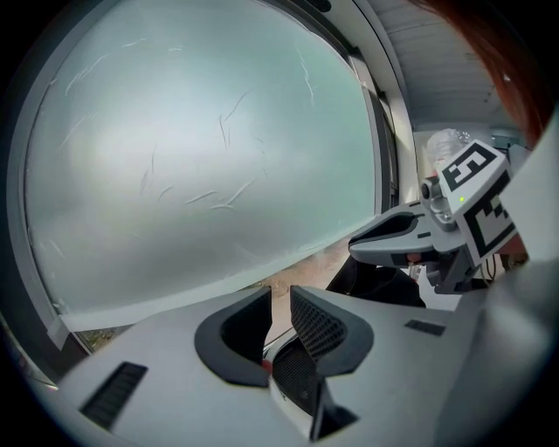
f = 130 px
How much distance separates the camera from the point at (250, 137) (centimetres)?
26 cm
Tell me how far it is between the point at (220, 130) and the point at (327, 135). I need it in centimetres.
40 cm
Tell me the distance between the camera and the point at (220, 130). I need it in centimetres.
22 cm
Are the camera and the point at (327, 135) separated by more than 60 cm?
no
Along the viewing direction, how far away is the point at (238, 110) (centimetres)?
23 cm
